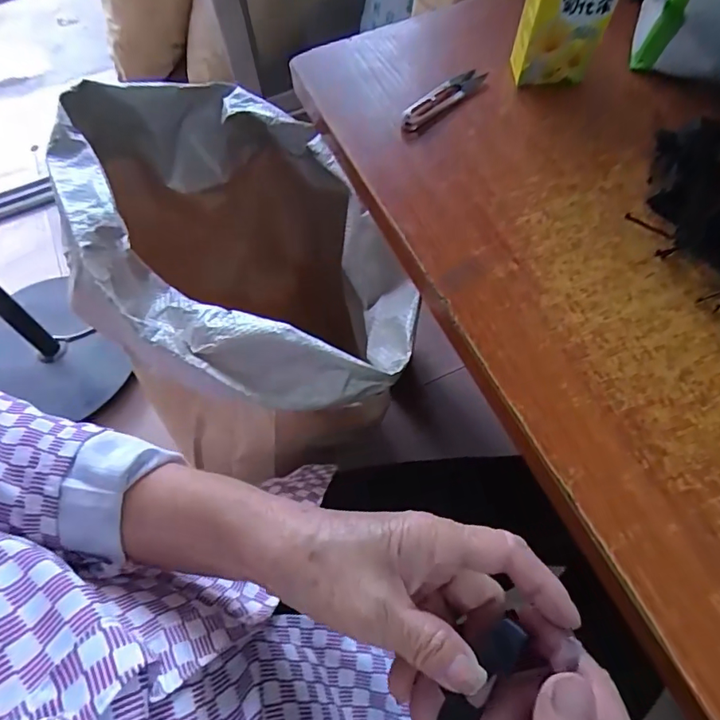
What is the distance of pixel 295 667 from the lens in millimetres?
278

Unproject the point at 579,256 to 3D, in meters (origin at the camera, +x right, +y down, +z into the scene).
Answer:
(0.170, -0.080, 0.378)

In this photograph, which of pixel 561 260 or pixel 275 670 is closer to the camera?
pixel 275 670

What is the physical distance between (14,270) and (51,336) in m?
0.355

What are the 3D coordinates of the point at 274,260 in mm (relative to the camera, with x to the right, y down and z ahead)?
(-128, -148, 730)

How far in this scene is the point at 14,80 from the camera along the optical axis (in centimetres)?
145.0

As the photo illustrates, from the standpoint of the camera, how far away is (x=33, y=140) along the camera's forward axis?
126.8cm

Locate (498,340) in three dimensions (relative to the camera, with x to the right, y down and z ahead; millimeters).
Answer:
(99, -14, 348)

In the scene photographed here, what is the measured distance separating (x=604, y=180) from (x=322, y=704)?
43.4cm

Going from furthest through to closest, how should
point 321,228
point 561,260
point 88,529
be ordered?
point 321,228
point 561,260
point 88,529

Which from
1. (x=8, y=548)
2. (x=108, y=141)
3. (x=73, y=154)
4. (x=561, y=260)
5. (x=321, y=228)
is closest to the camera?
(x=8, y=548)

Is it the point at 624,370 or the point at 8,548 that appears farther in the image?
the point at 624,370

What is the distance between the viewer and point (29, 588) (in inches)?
8.17

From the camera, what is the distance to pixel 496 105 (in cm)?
44.6

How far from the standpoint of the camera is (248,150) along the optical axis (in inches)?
21.15

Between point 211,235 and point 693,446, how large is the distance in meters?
0.591

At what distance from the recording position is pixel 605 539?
0.293m

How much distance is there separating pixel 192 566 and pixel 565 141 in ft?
1.437

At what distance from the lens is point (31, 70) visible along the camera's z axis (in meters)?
1.446

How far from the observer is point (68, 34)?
1490 mm

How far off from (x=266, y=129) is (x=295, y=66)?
6.6 cm

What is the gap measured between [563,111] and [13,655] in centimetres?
53.5

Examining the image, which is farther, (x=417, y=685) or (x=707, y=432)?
(x=707, y=432)
